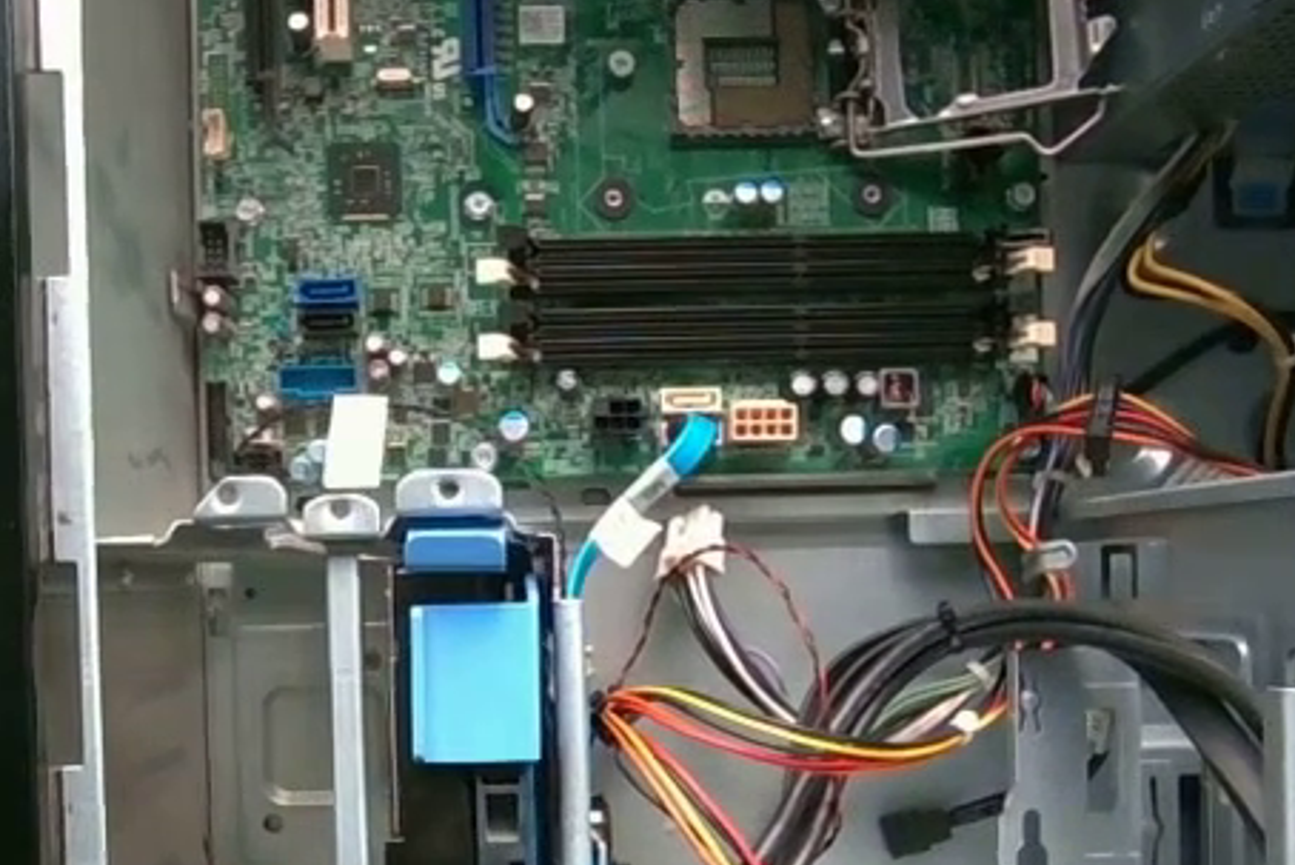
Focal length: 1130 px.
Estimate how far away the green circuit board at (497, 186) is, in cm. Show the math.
Physical span ~ 24.3 cm
Edge pixels: (201, 186), (1036, 186)
Span in pixels = 1036 - 201 = 835 px
Distance = focal length * physical span / span in pixels = 1130 * 24.3 / 835 = 32.9 cm
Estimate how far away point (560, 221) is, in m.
0.33
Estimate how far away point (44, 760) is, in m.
0.17
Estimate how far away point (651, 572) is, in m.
0.34
